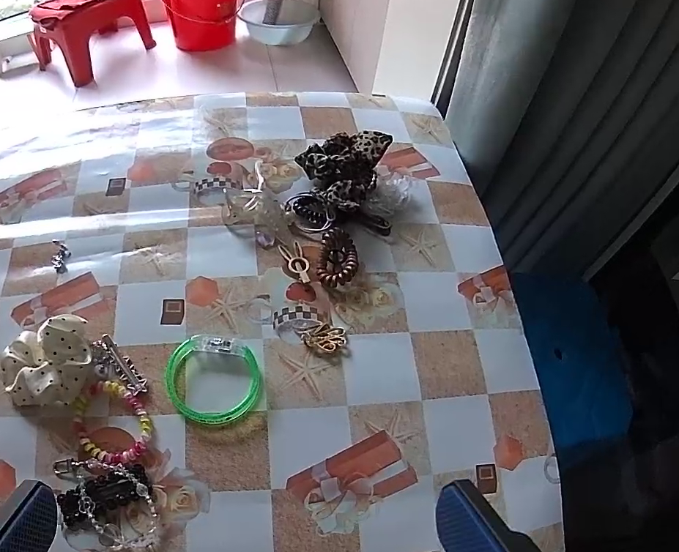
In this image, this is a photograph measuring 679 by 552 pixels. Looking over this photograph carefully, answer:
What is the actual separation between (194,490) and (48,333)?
0.562 feet

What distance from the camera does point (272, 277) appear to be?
1.361ft

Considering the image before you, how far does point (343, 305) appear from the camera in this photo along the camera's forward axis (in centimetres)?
41.1

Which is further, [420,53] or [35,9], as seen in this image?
[35,9]

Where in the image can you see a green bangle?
[214,379]

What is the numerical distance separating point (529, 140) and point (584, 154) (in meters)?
0.09

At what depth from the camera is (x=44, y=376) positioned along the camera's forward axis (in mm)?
292

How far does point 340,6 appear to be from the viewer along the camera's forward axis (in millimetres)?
1452

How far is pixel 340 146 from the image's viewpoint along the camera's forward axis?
46.5cm

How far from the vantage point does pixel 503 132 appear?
1.634 feet

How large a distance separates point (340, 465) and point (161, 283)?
0.23m

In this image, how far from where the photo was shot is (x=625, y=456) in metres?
0.64

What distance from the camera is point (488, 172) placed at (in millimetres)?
556

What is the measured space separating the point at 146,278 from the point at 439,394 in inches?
11.34

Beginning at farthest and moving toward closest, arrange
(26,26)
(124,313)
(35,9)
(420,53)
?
1. (26,26)
2. (35,9)
3. (420,53)
4. (124,313)

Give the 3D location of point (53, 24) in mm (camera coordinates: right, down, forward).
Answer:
(-958, -998, 1229)

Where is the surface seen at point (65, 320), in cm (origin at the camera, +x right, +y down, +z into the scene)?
(-22.4, 3.0, 32.1)

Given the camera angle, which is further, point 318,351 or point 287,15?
point 287,15
